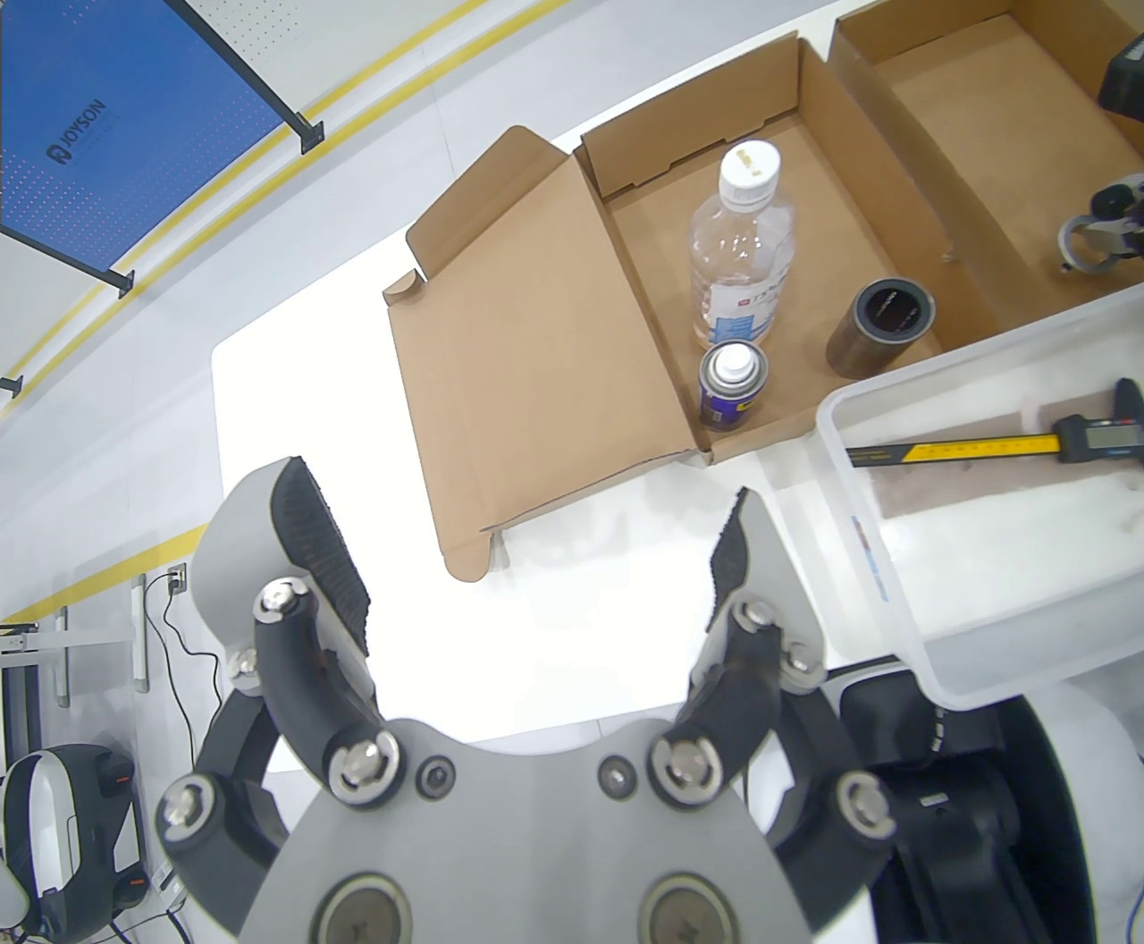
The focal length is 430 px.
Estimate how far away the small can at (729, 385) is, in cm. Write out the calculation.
Physical size ≈ 4.1 cm
Opposite edges: (699, 385), (763, 385)
Size in pixels = 763 − 699 = 64 px
Distance from the camera = focal length × physical size / size in pixels = 430 × 4.1 / 64 = 27.5 cm
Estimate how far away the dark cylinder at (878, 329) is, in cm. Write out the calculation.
Physical size ≈ 4.7 cm
Opposite edges: (854, 301), (900, 353)
Size in pixels = √((900 − 854)² + (353 − 301)²) = 69 px
Distance from the camera = focal length × physical size / size in pixels = 430 × 4.7 / 69 = 29.3 cm
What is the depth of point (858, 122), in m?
0.318
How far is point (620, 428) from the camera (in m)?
0.351
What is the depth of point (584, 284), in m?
0.377
